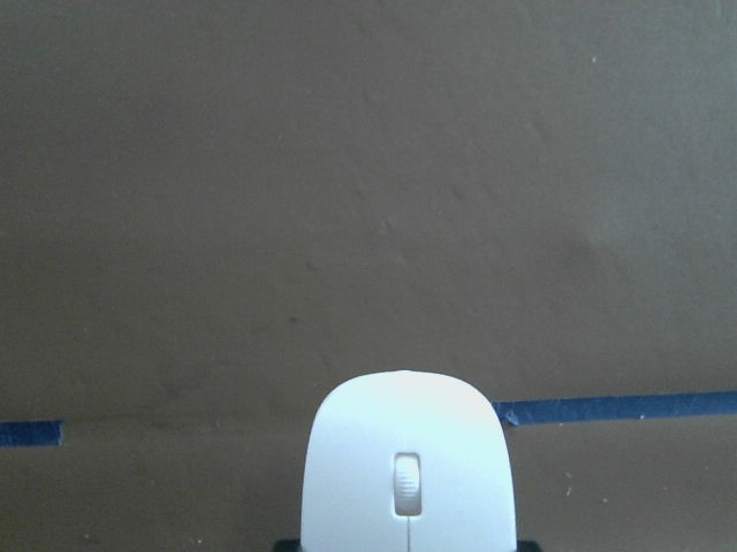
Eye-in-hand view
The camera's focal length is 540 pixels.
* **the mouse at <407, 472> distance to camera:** 0.136 m
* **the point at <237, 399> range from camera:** 0.216 m
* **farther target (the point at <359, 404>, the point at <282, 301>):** the point at <282, 301>
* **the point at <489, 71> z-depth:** 0.224 m
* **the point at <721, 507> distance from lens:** 0.227 m
